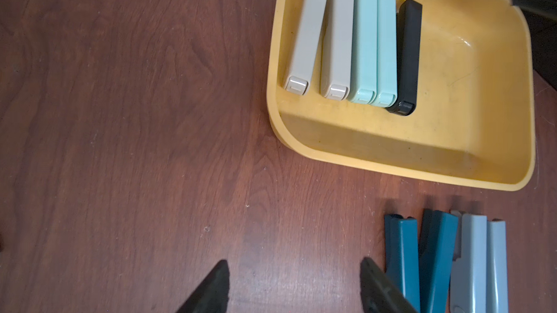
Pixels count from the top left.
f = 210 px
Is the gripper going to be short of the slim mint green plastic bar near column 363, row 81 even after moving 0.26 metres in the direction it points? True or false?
false
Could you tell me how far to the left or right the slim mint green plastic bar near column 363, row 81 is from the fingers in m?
0.075 right
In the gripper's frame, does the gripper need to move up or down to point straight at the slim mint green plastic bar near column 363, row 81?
up
